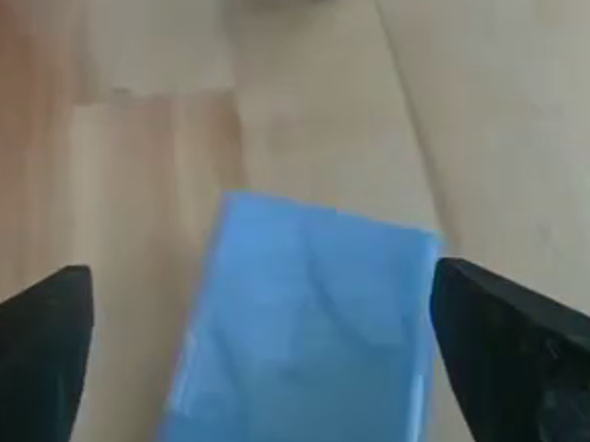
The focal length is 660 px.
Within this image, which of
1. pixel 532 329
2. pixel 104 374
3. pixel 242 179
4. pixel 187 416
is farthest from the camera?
pixel 242 179

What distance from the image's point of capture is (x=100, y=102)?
0.17 m

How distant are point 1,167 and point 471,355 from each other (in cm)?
12.1

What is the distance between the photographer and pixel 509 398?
9.0 centimetres

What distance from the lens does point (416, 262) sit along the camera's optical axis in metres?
0.13

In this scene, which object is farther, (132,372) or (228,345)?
(132,372)

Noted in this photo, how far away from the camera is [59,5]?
0.18m

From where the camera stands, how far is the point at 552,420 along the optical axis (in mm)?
82

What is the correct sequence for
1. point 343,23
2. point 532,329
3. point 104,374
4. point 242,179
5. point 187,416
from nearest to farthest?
point 532,329, point 187,416, point 104,374, point 242,179, point 343,23

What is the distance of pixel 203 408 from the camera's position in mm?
113

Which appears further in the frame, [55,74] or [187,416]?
[55,74]

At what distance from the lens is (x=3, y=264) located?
0.489ft

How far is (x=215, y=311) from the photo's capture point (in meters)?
0.12

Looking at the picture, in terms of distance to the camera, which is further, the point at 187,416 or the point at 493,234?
the point at 493,234

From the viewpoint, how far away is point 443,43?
0.18m

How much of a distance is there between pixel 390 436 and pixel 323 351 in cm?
1.7

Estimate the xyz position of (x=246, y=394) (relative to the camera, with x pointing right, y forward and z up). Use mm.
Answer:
(-9, 115, -30)

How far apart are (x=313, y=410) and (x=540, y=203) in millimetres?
83

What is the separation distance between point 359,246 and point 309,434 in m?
0.04

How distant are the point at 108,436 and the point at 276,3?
124 mm

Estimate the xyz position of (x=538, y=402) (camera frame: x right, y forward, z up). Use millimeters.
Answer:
(29, 84, -21)

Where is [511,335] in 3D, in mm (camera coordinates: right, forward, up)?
(27, 88, -14)

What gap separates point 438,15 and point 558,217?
0.07 m
